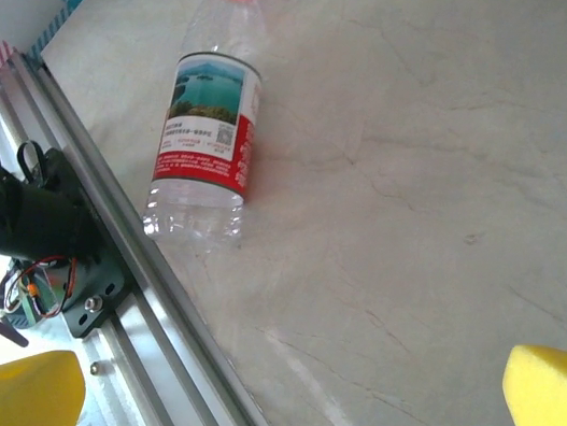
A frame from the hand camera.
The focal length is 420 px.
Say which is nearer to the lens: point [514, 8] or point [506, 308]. Point [506, 308]
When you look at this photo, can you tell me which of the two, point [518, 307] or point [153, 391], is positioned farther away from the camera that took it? Point [153, 391]
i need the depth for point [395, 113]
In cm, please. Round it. 27 centimeters
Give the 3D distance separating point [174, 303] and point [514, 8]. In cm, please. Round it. 30 centimeters
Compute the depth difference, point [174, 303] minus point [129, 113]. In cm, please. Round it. -9 centimeters
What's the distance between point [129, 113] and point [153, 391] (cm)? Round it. 25 centimeters
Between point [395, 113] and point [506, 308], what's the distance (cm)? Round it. 13 centimeters
